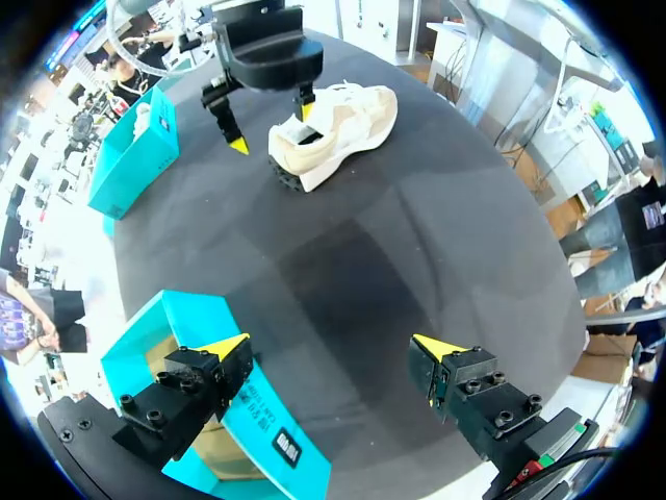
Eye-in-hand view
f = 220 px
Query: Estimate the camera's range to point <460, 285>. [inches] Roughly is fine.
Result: 12 in
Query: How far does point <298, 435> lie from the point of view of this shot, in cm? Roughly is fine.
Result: 26 cm
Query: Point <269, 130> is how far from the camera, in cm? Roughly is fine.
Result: 42 cm
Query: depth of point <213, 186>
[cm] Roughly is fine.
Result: 40 cm
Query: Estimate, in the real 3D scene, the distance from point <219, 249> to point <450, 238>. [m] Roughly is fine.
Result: 0.40 m
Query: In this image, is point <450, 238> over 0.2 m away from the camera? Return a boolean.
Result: True
